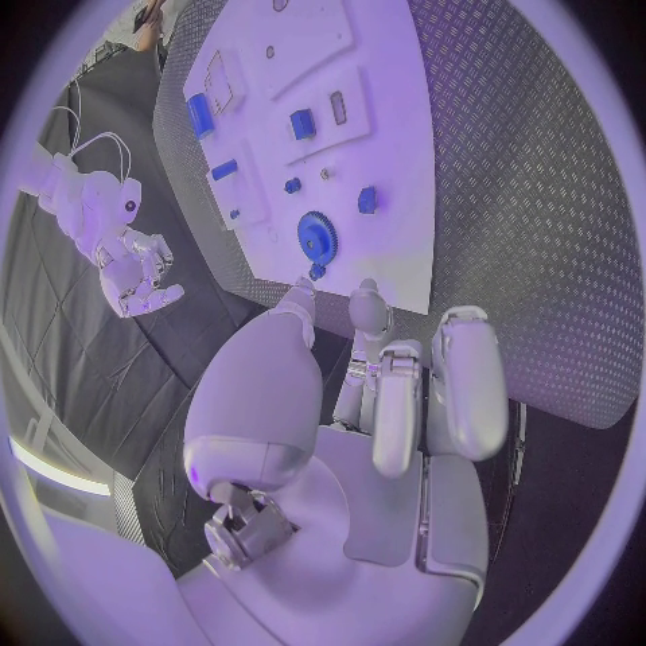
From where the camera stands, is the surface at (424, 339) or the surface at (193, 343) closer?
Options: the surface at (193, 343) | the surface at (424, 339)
the surface at (424, 339)
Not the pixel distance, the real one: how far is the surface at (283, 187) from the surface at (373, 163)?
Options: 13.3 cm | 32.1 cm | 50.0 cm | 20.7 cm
13.3 cm
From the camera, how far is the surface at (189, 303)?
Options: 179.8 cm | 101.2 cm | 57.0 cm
101.2 cm
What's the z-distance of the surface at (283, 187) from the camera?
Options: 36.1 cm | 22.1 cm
22.1 cm
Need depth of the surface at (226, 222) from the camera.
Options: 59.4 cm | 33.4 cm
33.4 cm
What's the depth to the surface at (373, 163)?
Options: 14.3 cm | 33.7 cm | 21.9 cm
14.3 cm
